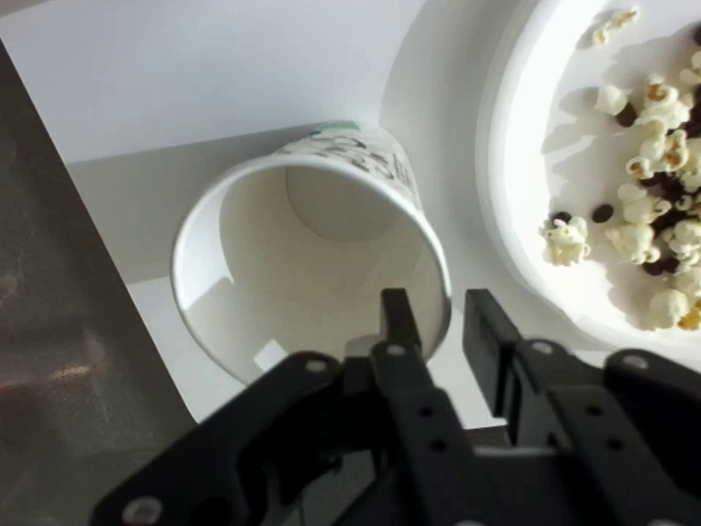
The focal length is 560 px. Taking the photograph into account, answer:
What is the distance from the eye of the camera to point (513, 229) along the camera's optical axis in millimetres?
247

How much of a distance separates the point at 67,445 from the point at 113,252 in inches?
57.10

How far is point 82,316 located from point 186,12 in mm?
1217

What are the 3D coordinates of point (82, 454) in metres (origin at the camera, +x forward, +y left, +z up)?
(1.517, 0.738, -0.527)

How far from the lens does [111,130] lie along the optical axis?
273 mm

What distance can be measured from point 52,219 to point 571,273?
1.191 meters

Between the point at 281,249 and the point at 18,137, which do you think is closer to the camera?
the point at 281,249

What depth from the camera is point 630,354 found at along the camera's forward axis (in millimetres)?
124

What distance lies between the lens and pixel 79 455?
4.980ft

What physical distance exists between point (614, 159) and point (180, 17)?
20.0 cm

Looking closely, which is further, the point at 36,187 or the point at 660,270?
the point at 36,187

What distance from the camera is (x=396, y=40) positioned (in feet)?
0.784

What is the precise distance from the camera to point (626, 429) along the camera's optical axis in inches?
3.69

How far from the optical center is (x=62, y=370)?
138.2 centimetres

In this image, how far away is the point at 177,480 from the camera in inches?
3.43

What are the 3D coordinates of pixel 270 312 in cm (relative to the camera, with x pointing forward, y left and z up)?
(21.2, 3.1, -1.9)

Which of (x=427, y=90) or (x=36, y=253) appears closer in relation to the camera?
(x=427, y=90)
